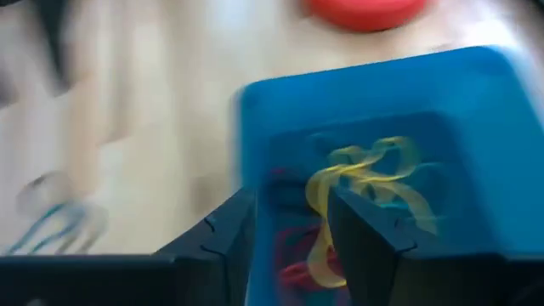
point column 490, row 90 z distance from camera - 7.9 in
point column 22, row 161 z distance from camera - 11.4 in
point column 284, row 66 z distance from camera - 11.2 in
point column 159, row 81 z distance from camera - 11.9 in
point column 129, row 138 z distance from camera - 11.1 in
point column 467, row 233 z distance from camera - 7.9 in
